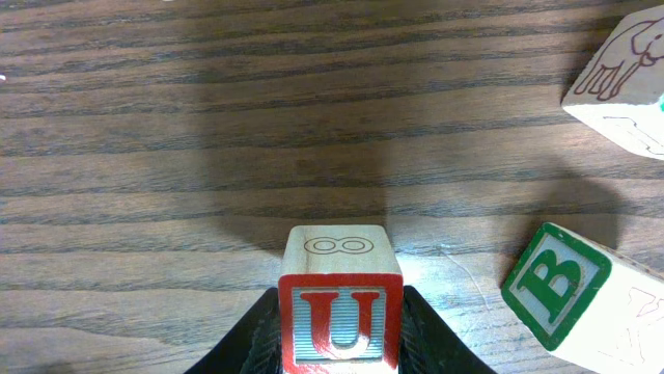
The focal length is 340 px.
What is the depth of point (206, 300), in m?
0.115
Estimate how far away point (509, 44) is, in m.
0.094
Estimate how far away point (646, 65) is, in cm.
7.7
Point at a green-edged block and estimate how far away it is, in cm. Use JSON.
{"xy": [558, 275], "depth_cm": 9.5}
